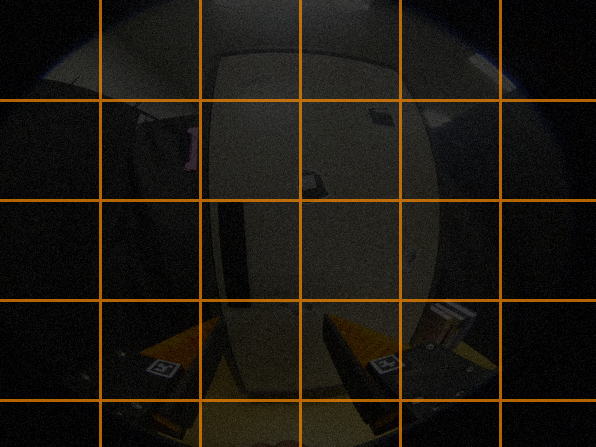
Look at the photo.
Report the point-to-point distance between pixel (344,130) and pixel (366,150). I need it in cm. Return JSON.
{"answer_cm": 4.6}
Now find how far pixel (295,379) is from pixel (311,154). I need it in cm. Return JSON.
{"answer_cm": 46.2}
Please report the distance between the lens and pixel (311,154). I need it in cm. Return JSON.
{"answer_cm": 25.7}
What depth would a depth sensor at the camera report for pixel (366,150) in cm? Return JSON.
{"answer_cm": 26.4}
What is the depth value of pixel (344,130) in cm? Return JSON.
{"answer_cm": 25.9}
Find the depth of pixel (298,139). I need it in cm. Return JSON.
{"answer_cm": 25.3}
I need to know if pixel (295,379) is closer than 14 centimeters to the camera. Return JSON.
{"answer": false}
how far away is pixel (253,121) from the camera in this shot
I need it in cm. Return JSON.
{"answer_cm": 24.5}
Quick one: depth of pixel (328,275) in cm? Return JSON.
{"answer_cm": 27.2}
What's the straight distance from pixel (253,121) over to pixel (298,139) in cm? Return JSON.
{"answer_cm": 6.9}
